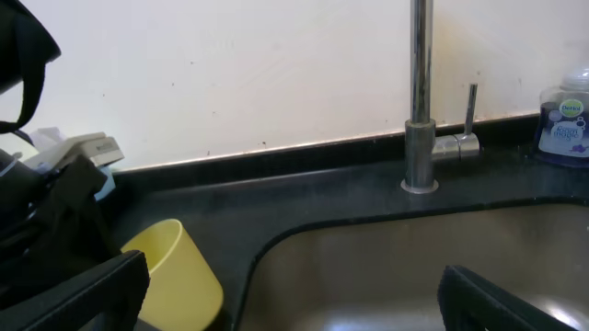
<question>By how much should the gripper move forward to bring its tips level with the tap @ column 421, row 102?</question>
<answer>0.283m</answer>
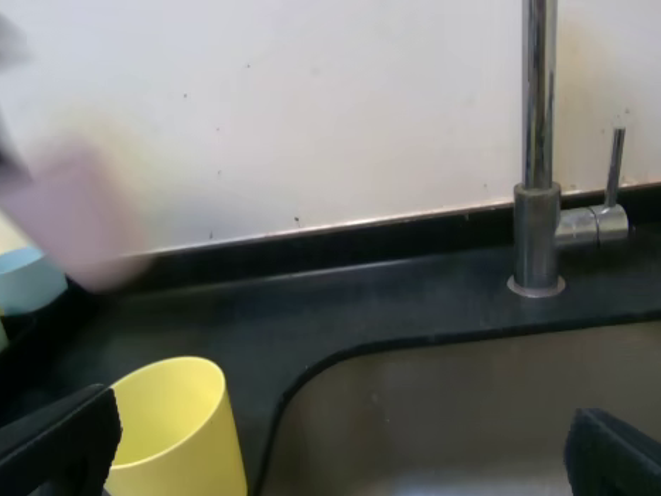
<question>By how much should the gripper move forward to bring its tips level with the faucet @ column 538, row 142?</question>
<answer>0.285m</answer>
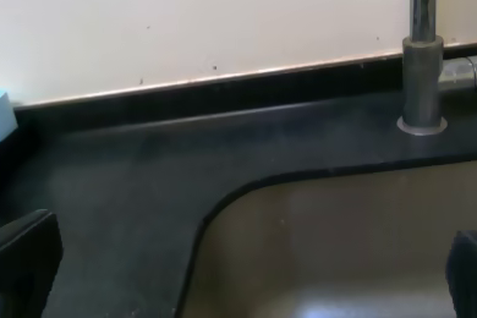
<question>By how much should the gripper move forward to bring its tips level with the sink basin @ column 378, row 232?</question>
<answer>0.214m</answer>
